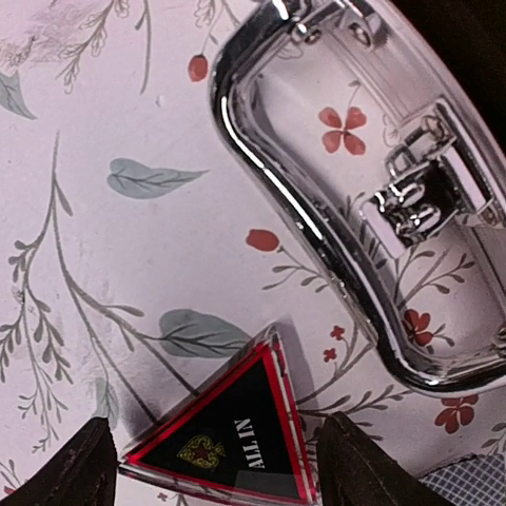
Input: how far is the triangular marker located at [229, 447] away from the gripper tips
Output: About 0.5 cm
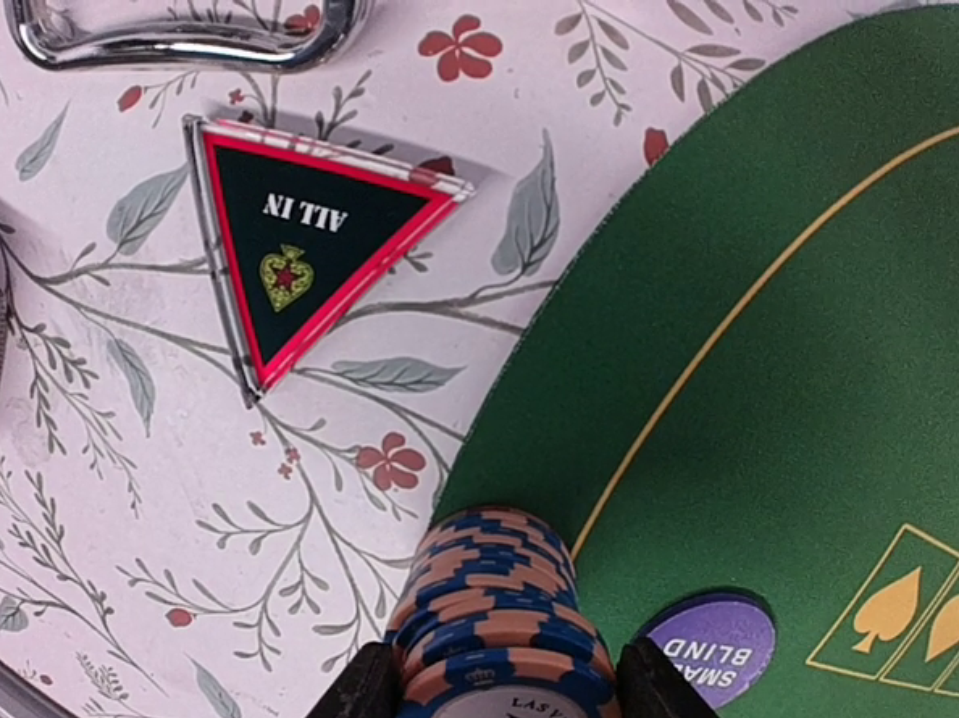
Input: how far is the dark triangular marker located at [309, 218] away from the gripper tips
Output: About 9.8 cm
